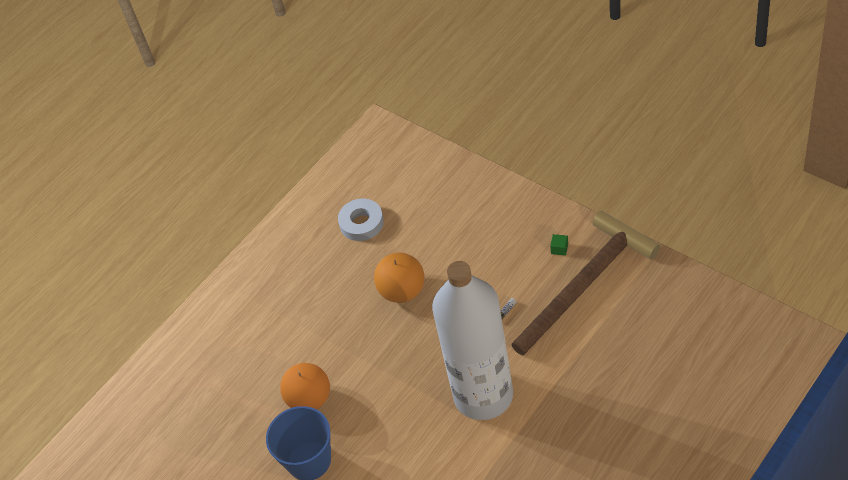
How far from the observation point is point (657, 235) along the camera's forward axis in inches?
120.32

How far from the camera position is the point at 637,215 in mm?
3098

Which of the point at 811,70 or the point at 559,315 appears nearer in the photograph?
the point at 559,315

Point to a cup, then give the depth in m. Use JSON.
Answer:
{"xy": [301, 442], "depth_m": 1.928}

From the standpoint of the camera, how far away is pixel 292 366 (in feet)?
6.399

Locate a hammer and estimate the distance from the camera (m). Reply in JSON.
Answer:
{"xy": [587, 276], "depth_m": 2.011}

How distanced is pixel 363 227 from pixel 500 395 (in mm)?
402

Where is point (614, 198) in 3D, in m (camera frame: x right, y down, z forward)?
(0.447, -0.097, 3.136)

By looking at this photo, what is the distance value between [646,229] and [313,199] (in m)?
1.110

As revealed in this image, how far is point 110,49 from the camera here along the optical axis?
3.677 metres

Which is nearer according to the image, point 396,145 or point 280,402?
point 280,402

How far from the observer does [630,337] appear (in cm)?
196.5

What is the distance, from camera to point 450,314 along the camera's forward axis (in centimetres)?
172.7

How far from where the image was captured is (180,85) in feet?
11.667

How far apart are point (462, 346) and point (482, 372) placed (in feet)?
0.239

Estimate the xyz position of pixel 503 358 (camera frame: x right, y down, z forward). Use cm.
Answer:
(10.9, 16.2, 183.0)

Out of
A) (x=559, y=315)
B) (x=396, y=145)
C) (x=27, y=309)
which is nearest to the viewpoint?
(x=559, y=315)

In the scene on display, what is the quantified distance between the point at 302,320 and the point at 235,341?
10.8 cm

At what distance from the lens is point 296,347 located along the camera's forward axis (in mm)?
2035
